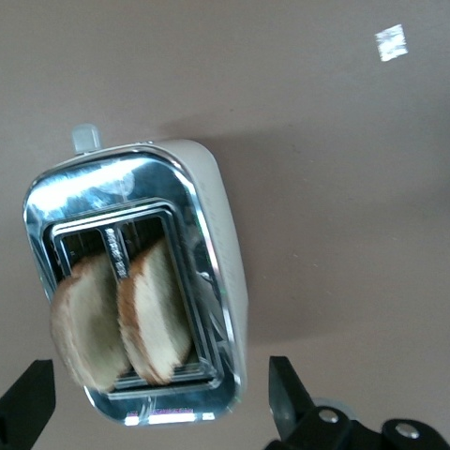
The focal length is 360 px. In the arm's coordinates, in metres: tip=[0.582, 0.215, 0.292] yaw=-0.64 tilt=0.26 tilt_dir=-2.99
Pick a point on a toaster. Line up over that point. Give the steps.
Toaster: at (212, 235)
Spot straight below the gripper: (201, 268)
Error right in the picture ≈ 0.008 m
Error up in the picture ≈ 0.025 m
Picture right, in the arm's axes = (cos(yaw), sin(yaw)) = (cos(-0.64), sin(-0.64)) = (0.802, -0.597)
Picture up, in the arm's axes = (-sin(yaw), cos(yaw)) = (0.597, 0.802)
Move = error right · picture right + error up · picture up = 0.008 · (0.802, -0.597) + 0.025 · (0.597, 0.802) = (0.021, 0.015) m
Target = tip + move = (0.582, 0.215) + (0.021, 0.015) = (0.603, 0.230) m
Distance to move = √(0.021² + 0.015²) = 0.026 m
Lined up to begin with (within 0.02 m)? 0.026 ≥ 0.02, so no
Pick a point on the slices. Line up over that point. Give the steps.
Slices: at (124, 323)
Spot straight below the gripper: (201, 268)
Error right in the picture ≈ -0.049 m
Error up in the picture ≈ -0.028 m
Picture right, in the arm's axes = (cos(yaw), sin(yaw)) = (cos(-0.64), sin(-0.64)) = (0.802, -0.597)
Picture up, in the arm's axes = (-sin(yaw), cos(yaw)) = (0.597, 0.802)
Move = error right · picture right + error up · picture up = -0.049 · (0.802, -0.597) + (-0.028) · (0.597, 0.802) = (-0.056, 0.007) m
Target = tip + move = (0.582, 0.215) + (-0.056, 0.007) = (0.526, 0.222) m
Distance to move = √((-0.056)² + 0.007²) = 0.056 m
Lined up to begin with (within 0.02 m)? 0.056 ≥ 0.02, so no
